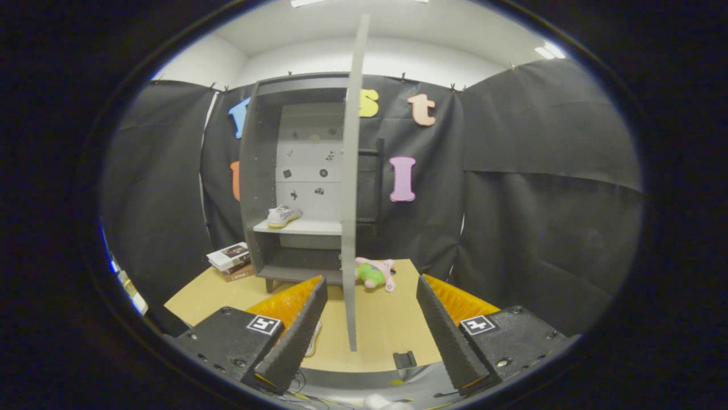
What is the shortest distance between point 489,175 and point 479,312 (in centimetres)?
104.7

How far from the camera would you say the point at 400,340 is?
400mm

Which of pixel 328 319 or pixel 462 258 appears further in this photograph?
pixel 462 258

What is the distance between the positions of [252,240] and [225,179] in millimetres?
643

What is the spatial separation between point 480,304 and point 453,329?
1.28 inches

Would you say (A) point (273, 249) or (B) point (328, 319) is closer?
(B) point (328, 319)

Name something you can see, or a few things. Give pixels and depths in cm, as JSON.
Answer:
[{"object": "shoe cabinet", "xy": [259, 171], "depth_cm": 61.0}, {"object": "yellowish sole", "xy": [277, 226], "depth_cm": 57.3}, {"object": "tan desk", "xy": [387, 324], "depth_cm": 49.3}]

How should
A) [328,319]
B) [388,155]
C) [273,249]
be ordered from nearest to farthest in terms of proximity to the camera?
[328,319] < [273,249] < [388,155]

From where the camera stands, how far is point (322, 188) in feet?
2.664

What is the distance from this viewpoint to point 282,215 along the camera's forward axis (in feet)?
1.960

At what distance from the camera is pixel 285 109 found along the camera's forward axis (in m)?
0.719

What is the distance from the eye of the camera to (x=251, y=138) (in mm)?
510

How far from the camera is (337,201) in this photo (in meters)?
0.831

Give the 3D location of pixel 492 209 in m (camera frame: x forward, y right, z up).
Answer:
(0.861, 0.695, -0.012)

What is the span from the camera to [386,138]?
3.313 feet

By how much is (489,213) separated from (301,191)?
1012 millimetres

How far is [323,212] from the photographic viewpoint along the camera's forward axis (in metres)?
0.832

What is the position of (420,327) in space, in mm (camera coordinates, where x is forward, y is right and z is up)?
(465, 169, -458)
